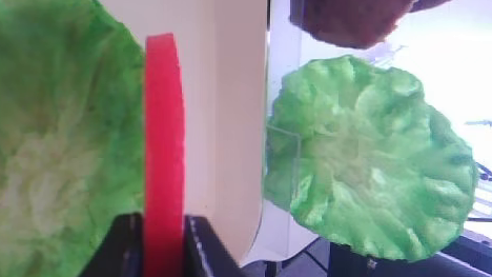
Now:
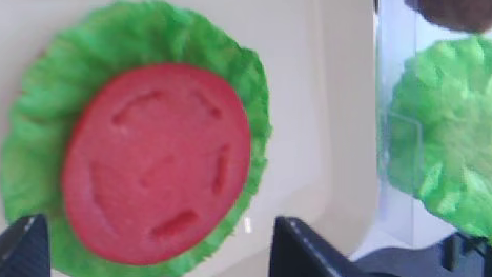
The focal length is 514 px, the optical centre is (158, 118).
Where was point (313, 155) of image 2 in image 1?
[202, 169]
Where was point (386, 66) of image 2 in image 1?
[271, 81]
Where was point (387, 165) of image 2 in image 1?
[265, 178]
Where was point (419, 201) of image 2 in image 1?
[290, 213]
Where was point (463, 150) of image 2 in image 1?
[331, 162]
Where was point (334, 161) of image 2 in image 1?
[221, 175]
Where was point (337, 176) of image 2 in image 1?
[223, 190]
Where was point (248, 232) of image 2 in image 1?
hidden
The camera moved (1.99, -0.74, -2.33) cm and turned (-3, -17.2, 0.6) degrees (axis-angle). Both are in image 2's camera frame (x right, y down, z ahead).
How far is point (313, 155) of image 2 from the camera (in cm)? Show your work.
Match in image 1: (202, 169)
Lens distortion: small
With the camera's turn undone = (202, 169) rotated by (3, 17.2, -0.6) degrees = (367, 143)
Parallax in x = 367 - 313 = 54 px
Pixels from centre = 367 - 158 = 209 px
Depth = (focal length * move right - pixels from centre * move ahead) / parallax = (514 * 1.99 - 209 * (-2.33)) / 54 = (1022.86 - (-486.97)) / 54 = 1509.83 / 54 = 28.0 cm
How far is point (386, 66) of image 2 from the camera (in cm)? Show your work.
Match in image 1: (271, 81)
Lens distortion: small
With the camera's turn undone = (271, 81) rotated by (3, 17.2, -0.6) degrees = (451, 45)
Parallax in x = 451 - 386 = 65 px
Pixels from centre = 451 - 158 = 293 px
Depth = (focal length * move right - pixels from centre * move ahead) / parallax = (514 * 1.99 - 293 * (-2.33)) / 65 = (1022.86 - (-682.69)) / 65 = 1705.55 / 65 = 26.2 cm
